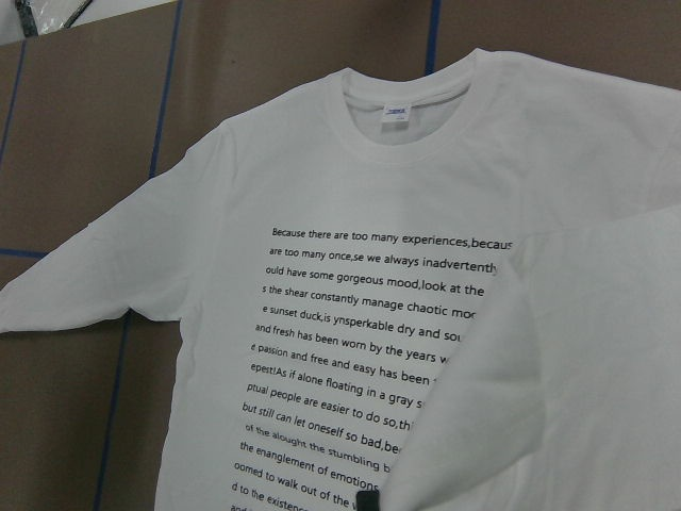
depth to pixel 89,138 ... 30.6 in
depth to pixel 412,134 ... 20.6 in
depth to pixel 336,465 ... 19.6 in
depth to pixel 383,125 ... 21.3 in
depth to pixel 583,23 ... 18.1 in
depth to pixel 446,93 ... 20.2 in
